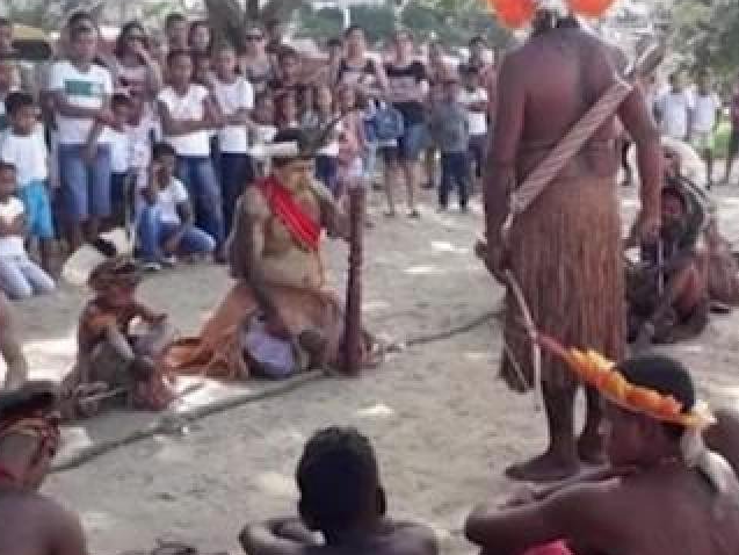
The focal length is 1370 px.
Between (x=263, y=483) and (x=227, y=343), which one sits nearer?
(x=263, y=483)

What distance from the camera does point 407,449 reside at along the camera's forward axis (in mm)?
5955

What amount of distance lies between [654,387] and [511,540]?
0.61 m

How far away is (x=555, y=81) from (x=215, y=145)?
6.81m

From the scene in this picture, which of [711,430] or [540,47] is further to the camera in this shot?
[540,47]

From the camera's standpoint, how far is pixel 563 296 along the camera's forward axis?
529cm

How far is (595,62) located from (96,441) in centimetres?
273

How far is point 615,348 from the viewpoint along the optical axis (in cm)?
538

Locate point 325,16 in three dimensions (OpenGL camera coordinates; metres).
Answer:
(-2.17, 12.82, -67.28)

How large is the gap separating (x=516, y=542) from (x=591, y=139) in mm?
2142

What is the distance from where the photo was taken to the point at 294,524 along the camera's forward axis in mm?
3690

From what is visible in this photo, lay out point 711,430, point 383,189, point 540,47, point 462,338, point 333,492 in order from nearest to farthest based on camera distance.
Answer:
point 333,492 < point 711,430 < point 540,47 < point 462,338 < point 383,189

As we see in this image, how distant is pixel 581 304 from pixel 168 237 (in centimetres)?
633

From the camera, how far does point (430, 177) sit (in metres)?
16.9

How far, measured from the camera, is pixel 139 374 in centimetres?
657

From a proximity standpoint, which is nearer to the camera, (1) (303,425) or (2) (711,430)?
(2) (711,430)

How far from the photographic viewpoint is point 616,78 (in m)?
5.29

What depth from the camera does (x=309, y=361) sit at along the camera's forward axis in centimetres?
739

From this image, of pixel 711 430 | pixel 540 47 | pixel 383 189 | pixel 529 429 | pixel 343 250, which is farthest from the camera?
pixel 383 189

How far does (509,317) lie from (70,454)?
1.96 metres

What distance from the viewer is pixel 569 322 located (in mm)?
5300

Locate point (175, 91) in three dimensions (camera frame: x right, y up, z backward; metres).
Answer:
(-1.57, 1.51, -11.11)

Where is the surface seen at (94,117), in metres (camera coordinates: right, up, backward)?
(-2.08, 1.21, -10.35)
